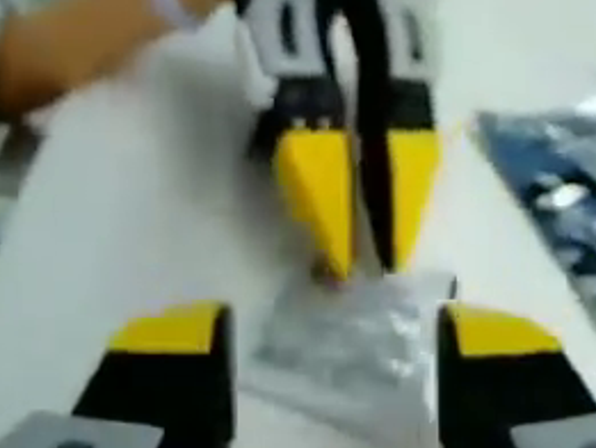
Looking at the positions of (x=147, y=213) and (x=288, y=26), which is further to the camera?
(x=147, y=213)

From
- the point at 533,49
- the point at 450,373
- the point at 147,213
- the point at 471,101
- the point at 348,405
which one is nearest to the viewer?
the point at 450,373

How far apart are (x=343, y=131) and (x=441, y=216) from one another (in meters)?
0.06

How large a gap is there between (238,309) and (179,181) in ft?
0.26

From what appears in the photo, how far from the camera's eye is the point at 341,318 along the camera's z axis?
162 mm

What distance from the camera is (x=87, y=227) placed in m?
0.20

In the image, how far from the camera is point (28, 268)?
18.4 centimetres

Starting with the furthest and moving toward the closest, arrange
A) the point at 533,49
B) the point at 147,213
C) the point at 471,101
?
the point at 533,49 > the point at 471,101 > the point at 147,213

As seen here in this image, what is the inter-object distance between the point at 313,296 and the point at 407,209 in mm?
44

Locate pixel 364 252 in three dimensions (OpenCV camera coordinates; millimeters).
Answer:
(24, 11, 182)

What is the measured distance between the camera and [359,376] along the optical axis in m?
0.14

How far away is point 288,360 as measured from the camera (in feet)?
0.50

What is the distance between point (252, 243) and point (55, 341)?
3.36 inches

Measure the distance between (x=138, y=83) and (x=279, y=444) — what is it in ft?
0.80

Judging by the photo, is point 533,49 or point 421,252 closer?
point 421,252

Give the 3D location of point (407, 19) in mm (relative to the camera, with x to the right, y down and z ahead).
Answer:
(43, -79, 173)

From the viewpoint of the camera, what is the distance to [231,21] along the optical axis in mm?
365

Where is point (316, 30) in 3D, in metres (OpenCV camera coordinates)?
(0.006, -0.071, 0.169)

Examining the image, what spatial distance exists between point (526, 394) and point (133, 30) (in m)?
0.28

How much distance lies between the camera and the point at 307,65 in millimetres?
164

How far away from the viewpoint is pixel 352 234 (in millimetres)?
156

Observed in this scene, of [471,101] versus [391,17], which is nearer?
[391,17]

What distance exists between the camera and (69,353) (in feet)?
0.51
